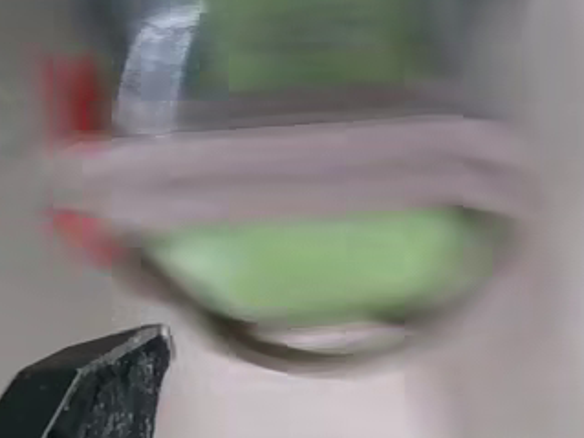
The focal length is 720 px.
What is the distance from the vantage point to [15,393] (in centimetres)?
7.3

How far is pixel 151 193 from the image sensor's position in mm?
83

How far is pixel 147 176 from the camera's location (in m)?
0.083

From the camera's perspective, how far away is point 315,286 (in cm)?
9.1

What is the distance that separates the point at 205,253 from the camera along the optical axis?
3.37 inches

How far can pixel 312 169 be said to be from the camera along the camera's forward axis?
0.086 metres

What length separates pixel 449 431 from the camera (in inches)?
5.69

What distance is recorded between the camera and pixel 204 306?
3.55 inches
